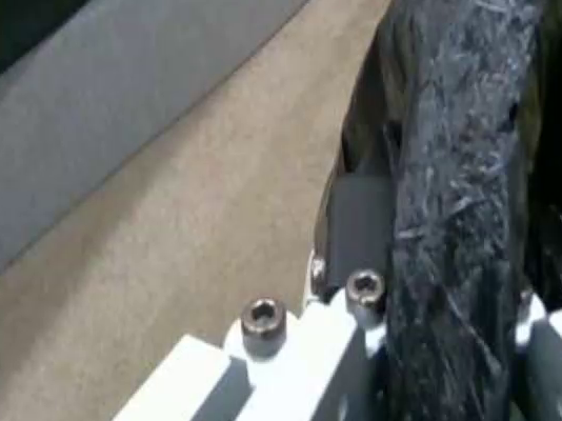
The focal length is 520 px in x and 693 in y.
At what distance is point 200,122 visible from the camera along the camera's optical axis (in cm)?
75.5

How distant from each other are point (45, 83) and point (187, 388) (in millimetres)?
580

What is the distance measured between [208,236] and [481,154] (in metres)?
0.578

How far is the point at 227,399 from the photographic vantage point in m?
0.082

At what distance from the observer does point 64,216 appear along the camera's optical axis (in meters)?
0.681

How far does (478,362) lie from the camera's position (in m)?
0.081

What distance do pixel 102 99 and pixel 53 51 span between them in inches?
3.13

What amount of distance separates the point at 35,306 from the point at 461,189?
620 millimetres

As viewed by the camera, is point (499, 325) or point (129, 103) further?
point (129, 103)

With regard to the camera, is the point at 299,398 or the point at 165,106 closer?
the point at 299,398

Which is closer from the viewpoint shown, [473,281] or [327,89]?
[473,281]

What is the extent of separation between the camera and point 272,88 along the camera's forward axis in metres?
0.778

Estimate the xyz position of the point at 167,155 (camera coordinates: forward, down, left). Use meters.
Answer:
(0.725, -0.057, 0.149)

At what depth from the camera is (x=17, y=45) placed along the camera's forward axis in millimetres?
549

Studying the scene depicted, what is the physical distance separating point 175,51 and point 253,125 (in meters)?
0.128

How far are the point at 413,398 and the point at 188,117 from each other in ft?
2.311

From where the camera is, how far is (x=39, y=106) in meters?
0.598

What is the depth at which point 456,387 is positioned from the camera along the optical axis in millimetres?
82

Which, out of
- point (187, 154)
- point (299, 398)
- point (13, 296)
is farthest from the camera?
point (187, 154)

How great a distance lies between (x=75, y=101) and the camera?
0.629 m

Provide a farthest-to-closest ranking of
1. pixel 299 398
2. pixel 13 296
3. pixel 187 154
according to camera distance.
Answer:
pixel 187 154
pixel 13 296
pixel 299 398

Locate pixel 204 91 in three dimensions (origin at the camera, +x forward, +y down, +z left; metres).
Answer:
(0.774, -0.132, 0.108)

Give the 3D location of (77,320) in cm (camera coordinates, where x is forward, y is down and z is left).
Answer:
(60.7, 8.9, 21.8)
